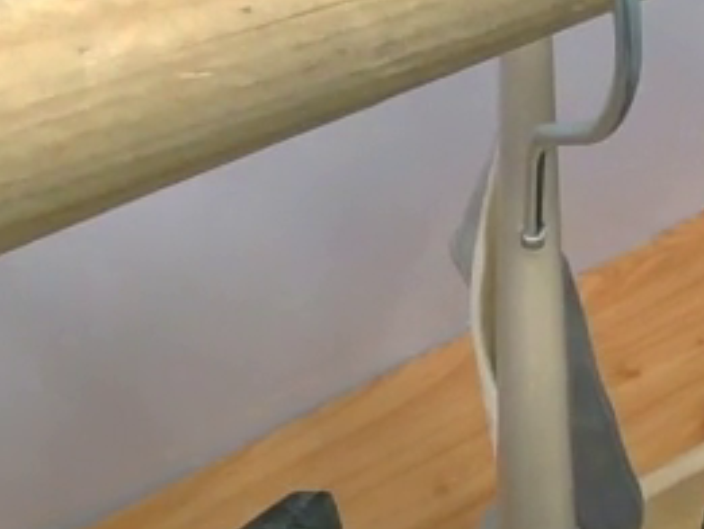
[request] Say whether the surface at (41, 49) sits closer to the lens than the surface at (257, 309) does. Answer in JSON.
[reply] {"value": true}
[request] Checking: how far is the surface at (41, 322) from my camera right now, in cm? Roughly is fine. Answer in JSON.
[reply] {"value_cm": 61}
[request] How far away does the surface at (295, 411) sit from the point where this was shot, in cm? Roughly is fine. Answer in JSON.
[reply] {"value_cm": 76}
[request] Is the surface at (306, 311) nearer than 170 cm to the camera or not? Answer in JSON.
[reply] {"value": true}
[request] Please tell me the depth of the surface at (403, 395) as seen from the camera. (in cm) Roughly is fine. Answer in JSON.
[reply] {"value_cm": 77}
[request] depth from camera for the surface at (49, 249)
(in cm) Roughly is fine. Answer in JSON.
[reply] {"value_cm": 59}
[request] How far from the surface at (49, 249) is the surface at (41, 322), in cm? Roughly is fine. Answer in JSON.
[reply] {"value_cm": 5}
